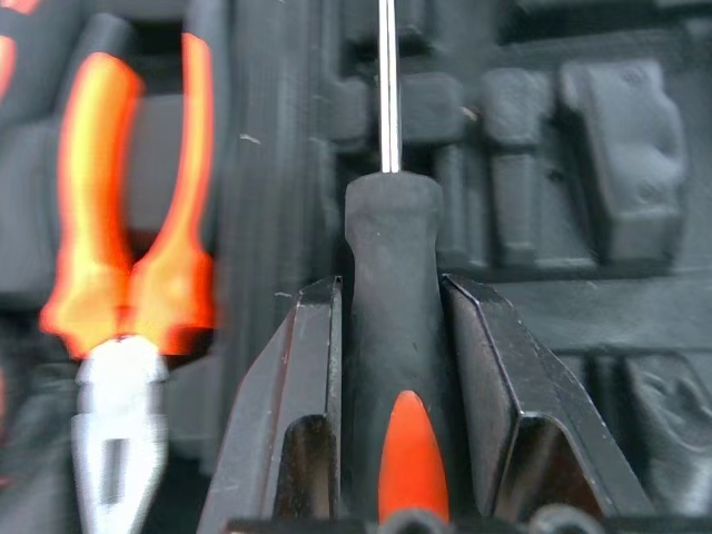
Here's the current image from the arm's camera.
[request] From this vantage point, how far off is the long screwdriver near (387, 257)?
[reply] approx. 0.084 m
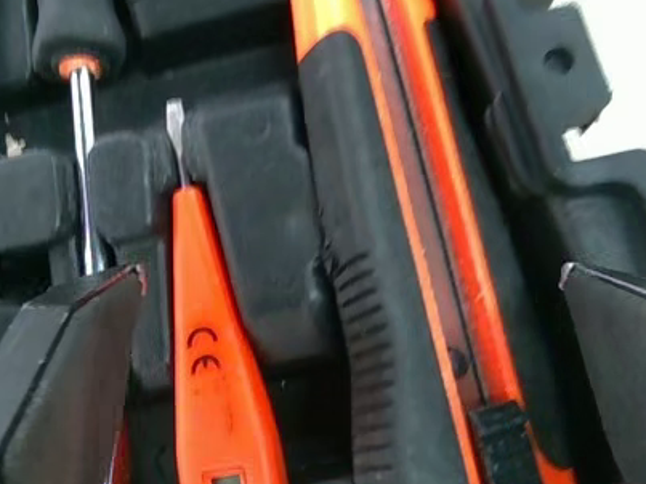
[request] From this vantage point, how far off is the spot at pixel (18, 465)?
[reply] approx. 0.060 m
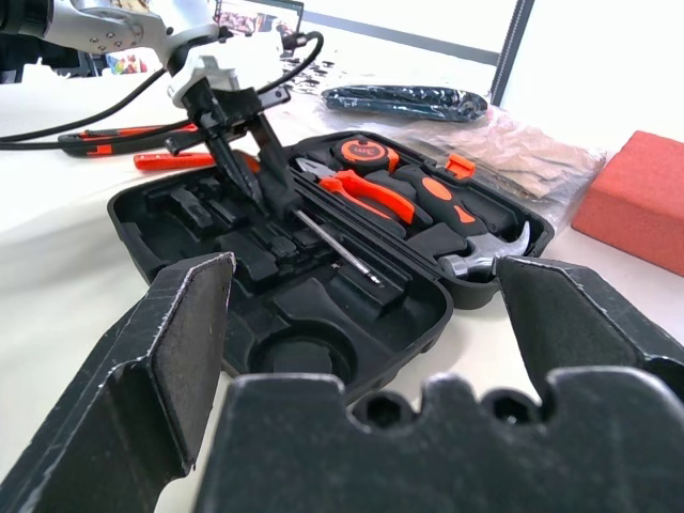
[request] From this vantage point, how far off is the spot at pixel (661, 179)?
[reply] approx. 0.423 m
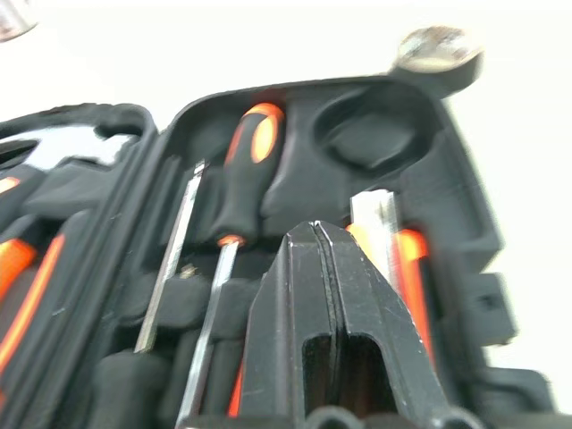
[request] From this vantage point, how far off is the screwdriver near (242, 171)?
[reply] approx. 0.155 m
